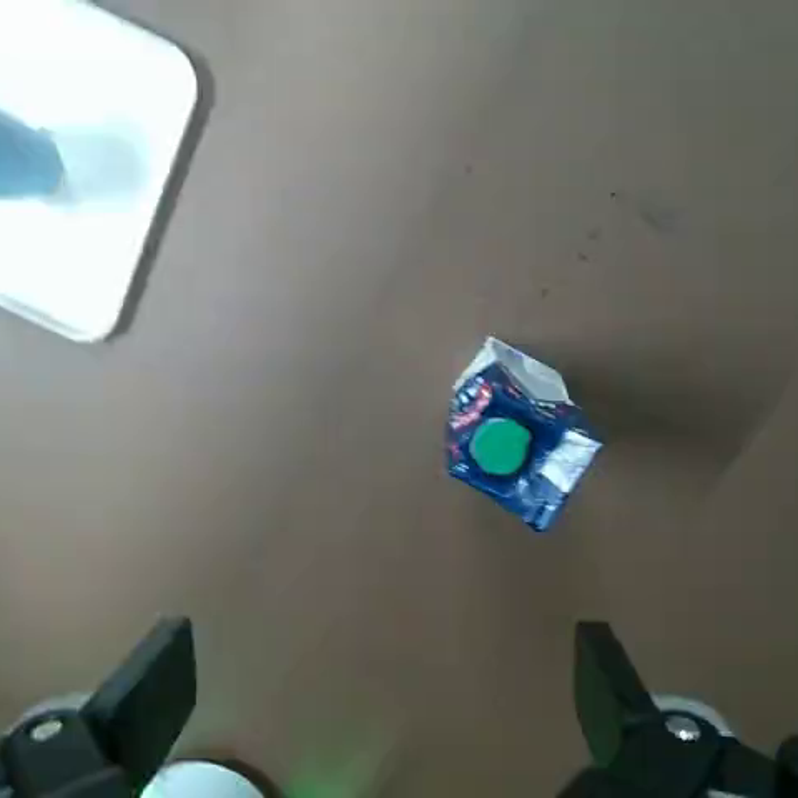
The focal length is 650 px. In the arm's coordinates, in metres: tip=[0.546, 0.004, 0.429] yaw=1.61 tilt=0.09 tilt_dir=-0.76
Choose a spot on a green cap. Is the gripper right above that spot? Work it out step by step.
Green cap: at (501, 439)
Where the gripper would land: (447, 377)
Error right in the picture ≈ 0.039 m
Error up in the picture ≈ -0.011 m
Picture right, in the arm's axes = (cos(yaw), sin(yaw)) = (cos(1.61), sin(1.61)) = (-0.039, 0.999)
Picture up, in the arm's axes = (-sin(yaw), cos(yaw)) = (-0.999, -0.039)
Move = error right × picture right + error up × picture up = 0.039 × (-0.039, 0.999) + (-0.011) × (-0.999, -0.039) = (0.009, 0.039) m
New position = tip + move = (0.546, 0.004) + (0.009, 0.039) = (0.555, 0.043) m
Length of the move = √(0.009² + 0.039²) = 0.040 m
Lined up (within 0.02 m)? 0.040 ≥ 0.02, so no
